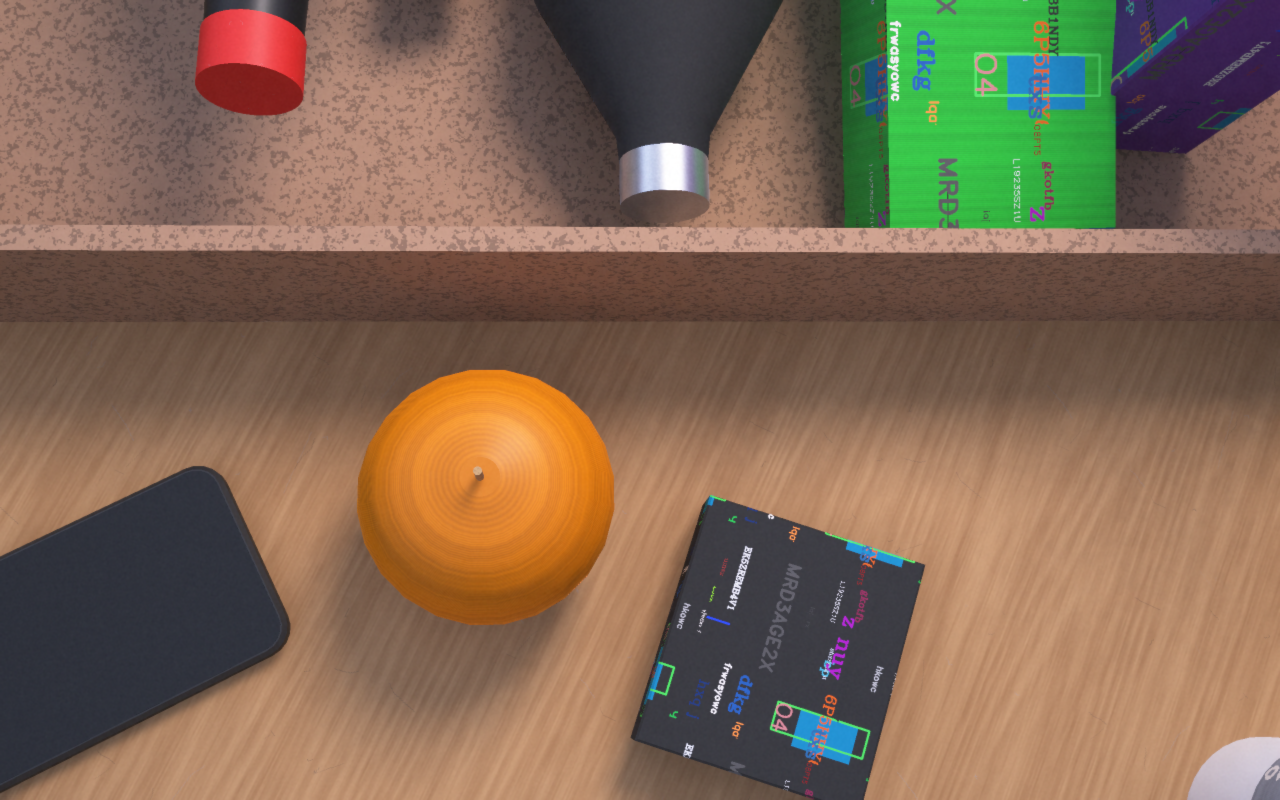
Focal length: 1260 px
Operator: How much further away from here is the spot at <178, 117> than the spot at <540, 466> (centimeters)? Digits only.
Robot: 9.2
Operator: In this picture, how far from the camera is the spot at <453, 74> (centimeters)? Digits only.
Robot: 47.3
Operator: Depth to the box seen at <779, 653>, please. In centimeters, please. Digits only.
Robot: 40.8
Operator: How far do you reckon the spot at <1131, 746> is from the box seen at <779, 653> (centimeters)? Digits only.
Robot: 13.3
Operator: How far is the spot at <608, 62> from me, looking through this camera (centimeters)? Digits only.
Robot: 41.1
Operator: Find the distance between the spot at <125, 288> and the camera. In centimeters, please. Digits only.
Robot: 41.1
